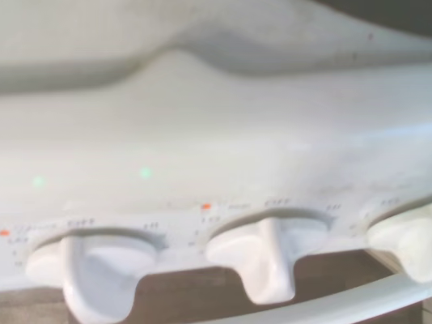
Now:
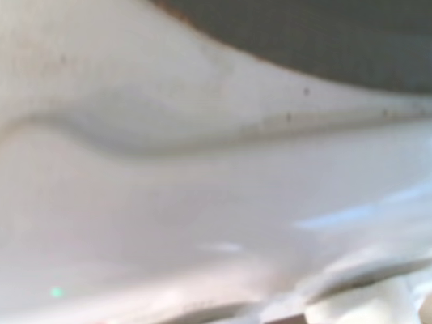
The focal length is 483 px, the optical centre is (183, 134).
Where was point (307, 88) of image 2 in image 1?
[371, 34]
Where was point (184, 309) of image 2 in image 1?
[267, 198]
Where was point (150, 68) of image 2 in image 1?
[252, 16]
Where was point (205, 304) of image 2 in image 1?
[283, 196]
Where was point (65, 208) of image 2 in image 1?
[194, 103]
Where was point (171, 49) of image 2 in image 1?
[268, 2]
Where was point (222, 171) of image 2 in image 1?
[301, 87]
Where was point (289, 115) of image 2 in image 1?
[355, 54]
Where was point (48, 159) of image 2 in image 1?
[185, 71]
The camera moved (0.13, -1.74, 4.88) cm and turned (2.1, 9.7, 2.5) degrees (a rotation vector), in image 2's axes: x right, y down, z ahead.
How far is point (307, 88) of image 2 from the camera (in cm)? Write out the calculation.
Match in image 1: (371, 34)
Lens distortion: small
Corrected for the turn = (371, 34) rotated by (-2.1, -9.7, -2.5) degrees = (277, 51)
Disparity in y = 51 - 88 = -37 px
Pixels from centre = 51 - 134 = -83 px
Depth = (focal length * move down - pixels from centre * move ahead) / disparity = (483 * (-1.74) - (-83) * 4.88) / (-37) = (-840.42 - (-405.04)) / (-37) = -435.38 / (-37) = 11.8 cm
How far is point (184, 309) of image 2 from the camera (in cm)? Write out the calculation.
Match in image 1: (267, 198)
Lens distortion: small
Corrected for the turn = (267, 198) rotated by (-2.1, -9.7, -2.5) degrees = (188, 213)
Disparity in y = 213 - 309 = -96 px
Pixels from centre = 213 - 134 = 79 px
Depth = (focal length * move down - pixels from centre * move ahead) / disparity = (483 * (-1.74) - 79 * 4.88) / (-96) = (-840.42 - 385.52) / (-96) = -1225.94 / (-96) = 12.8 cm
